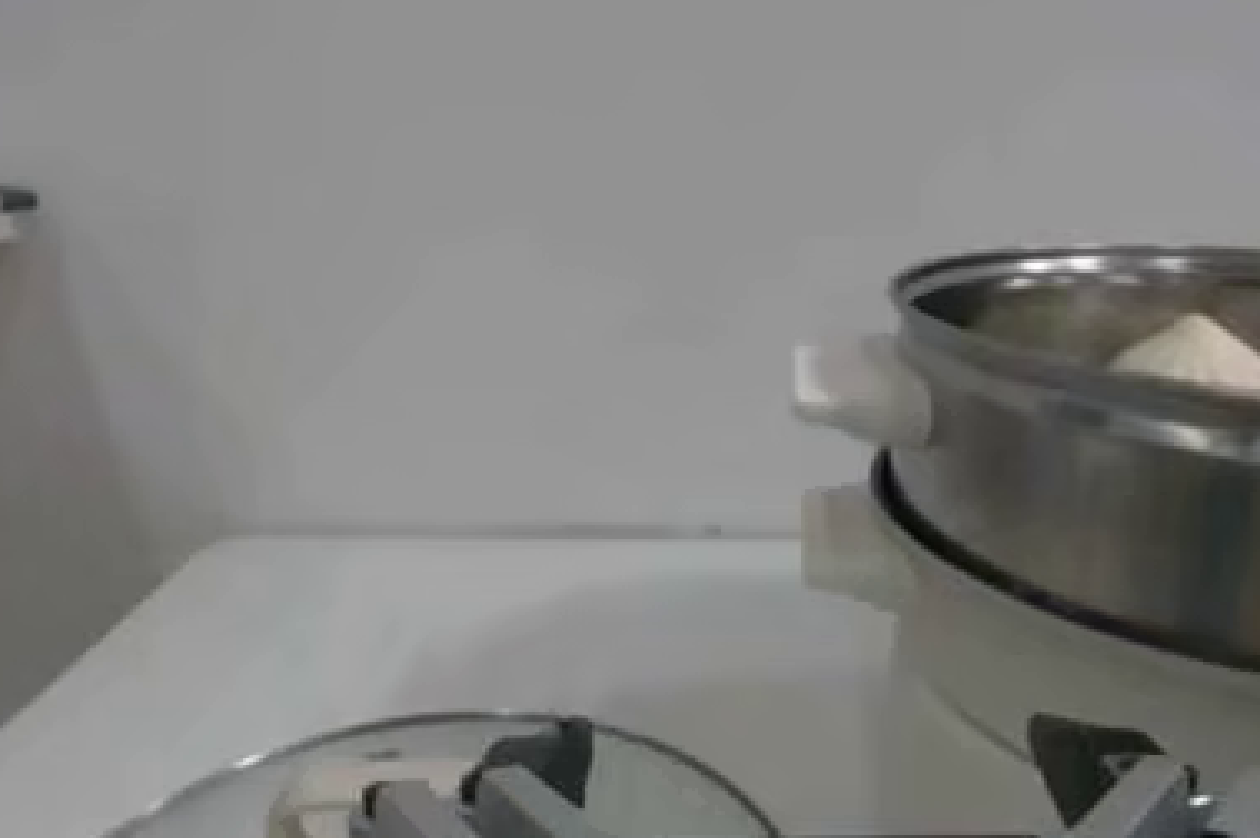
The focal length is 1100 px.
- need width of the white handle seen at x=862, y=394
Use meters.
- 0.043 m
